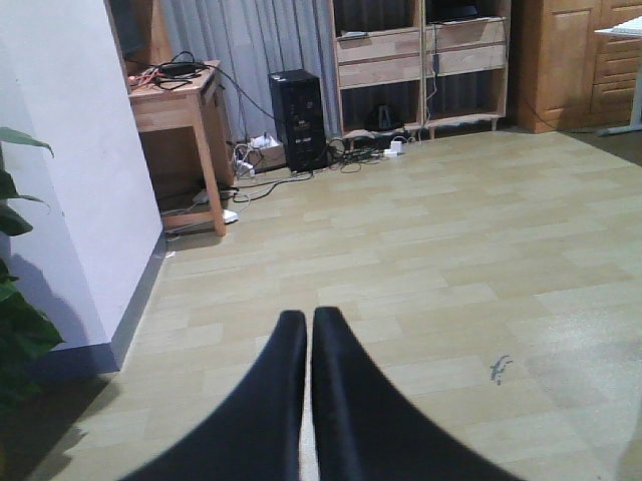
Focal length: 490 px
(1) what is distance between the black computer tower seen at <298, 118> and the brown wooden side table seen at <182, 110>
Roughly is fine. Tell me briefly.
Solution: Approximately 102 centimetres.
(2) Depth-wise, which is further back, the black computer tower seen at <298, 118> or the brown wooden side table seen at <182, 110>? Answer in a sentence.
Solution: My answer is the black computer tower.
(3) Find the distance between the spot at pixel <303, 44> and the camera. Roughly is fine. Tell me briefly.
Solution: Roughly 363 centimetres.
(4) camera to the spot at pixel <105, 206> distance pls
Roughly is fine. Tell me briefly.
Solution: 167 centimetres.
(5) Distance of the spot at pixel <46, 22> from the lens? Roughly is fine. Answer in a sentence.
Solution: I'd estimate 142 centimetres.
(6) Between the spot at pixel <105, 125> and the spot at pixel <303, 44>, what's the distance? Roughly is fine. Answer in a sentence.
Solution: The distance is about 219 centimetres.
